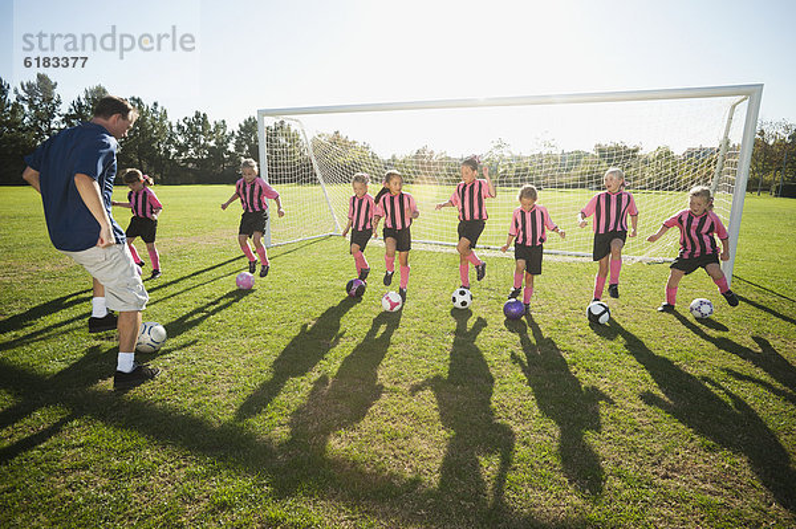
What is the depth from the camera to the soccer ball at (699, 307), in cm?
442.6
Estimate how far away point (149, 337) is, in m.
3.578
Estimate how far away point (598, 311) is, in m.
4.301
